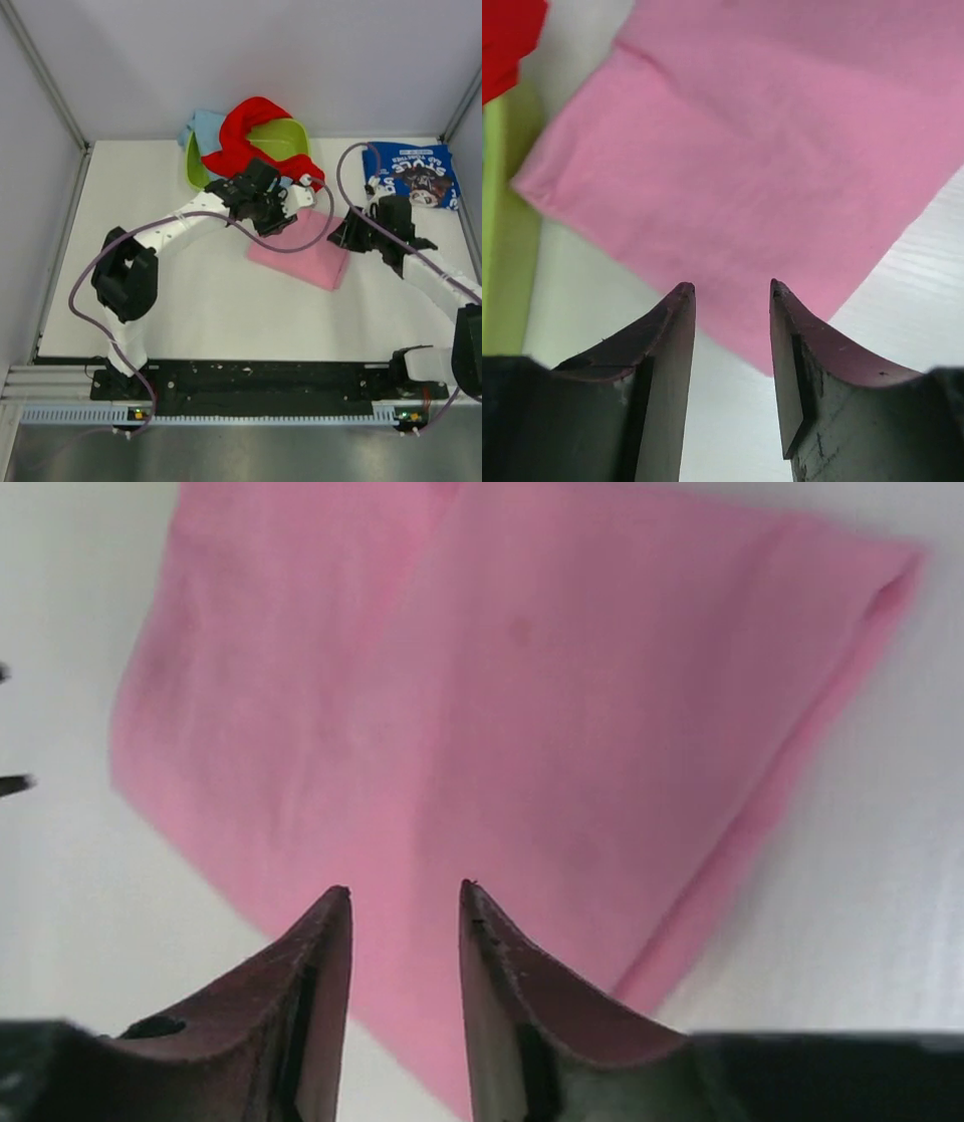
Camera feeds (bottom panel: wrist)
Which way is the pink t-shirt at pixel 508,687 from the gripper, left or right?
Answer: Right
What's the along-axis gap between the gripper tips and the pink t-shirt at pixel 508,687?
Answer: 9.9 centimetres
